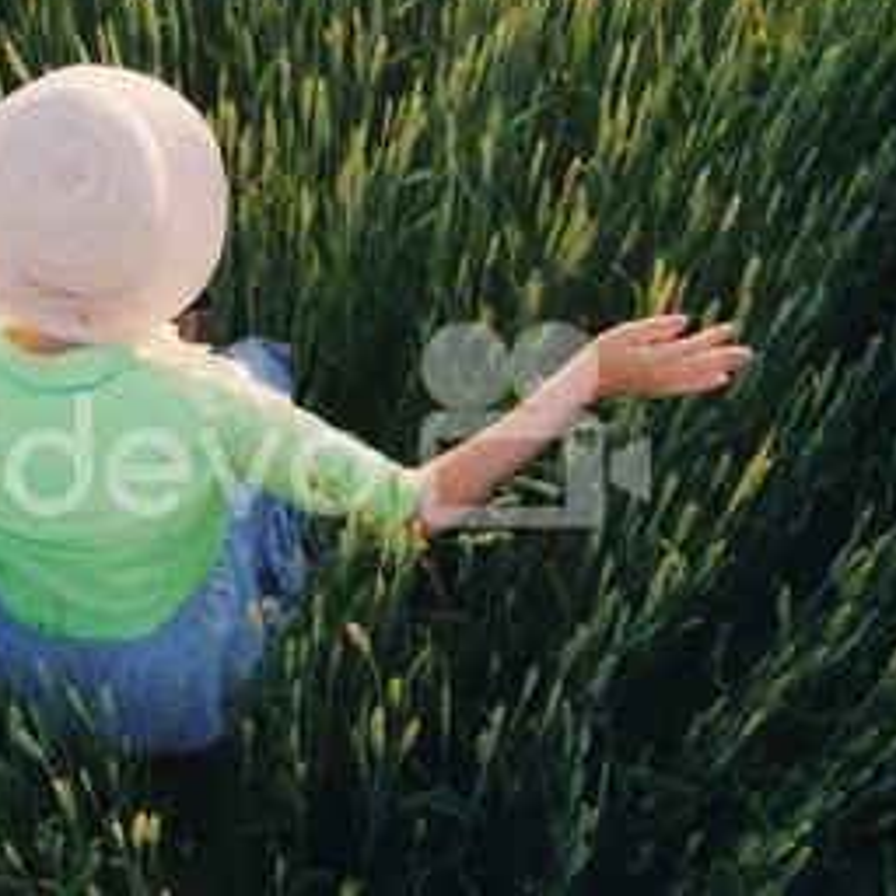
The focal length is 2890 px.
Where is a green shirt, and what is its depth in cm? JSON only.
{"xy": [120, 470], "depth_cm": 354.8}
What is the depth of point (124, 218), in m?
3.309
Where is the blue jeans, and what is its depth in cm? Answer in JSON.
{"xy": [183, 645], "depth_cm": 373.4}
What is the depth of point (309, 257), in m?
4.021
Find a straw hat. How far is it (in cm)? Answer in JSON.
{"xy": [92, 204], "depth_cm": 329.0}
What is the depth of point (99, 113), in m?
3.298
